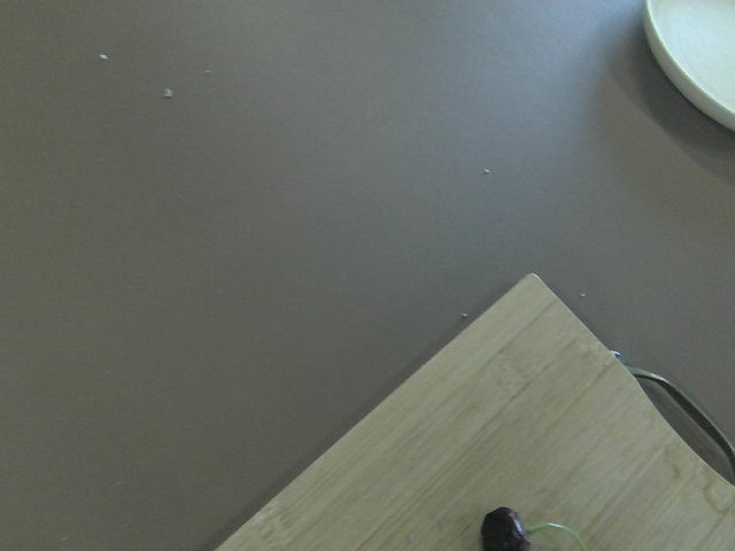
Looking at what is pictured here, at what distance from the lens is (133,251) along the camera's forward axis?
0.953ft

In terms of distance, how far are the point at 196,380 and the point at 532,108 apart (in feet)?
0.896

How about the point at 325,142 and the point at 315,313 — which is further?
the point at 325,142

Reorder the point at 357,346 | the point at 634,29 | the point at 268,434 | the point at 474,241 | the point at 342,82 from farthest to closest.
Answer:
the point at 634,29 > the point at 342,82 > the point at 474,241 > the point at 357,346 > the point at 268,434

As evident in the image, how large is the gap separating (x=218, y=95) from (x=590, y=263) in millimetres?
251

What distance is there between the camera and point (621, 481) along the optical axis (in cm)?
27.4

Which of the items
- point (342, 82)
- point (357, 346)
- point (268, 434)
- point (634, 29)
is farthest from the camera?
point (634, 29)

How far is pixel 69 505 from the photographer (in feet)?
0.804

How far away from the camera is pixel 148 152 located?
31.2cm

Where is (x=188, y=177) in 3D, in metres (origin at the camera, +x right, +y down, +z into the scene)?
(-0.104, -0.059, 0.310)

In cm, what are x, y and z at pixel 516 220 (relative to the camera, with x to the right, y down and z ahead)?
(9.1, -3.5, 32.8)

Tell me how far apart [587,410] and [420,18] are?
28.0 centimetres

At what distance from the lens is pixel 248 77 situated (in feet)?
1.111

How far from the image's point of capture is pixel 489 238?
322 millimetres

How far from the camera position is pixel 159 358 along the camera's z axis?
0.273 meters

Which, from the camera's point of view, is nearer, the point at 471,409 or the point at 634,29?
the point at 471,409

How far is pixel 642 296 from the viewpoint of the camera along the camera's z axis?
0.323 meters

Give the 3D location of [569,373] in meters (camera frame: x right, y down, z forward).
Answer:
(0.109, 0.051, 0.289)

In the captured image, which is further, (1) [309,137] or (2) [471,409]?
(1) [309,137]

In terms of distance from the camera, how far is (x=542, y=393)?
28.4 centimetres

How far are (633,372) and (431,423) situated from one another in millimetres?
123

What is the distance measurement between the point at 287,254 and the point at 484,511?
0.551 ft

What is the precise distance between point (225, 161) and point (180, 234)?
2.08 inches
